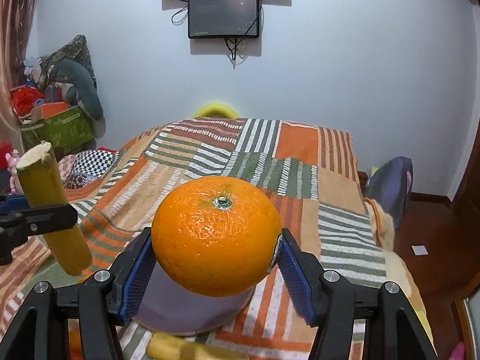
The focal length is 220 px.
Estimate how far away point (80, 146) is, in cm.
144.2
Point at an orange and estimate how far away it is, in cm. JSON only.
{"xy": [216, 231], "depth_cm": 8.4}
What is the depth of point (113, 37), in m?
1.167
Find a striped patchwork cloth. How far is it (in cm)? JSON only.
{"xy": [303, 166], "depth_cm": 49.9}
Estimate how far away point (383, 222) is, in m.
0.377
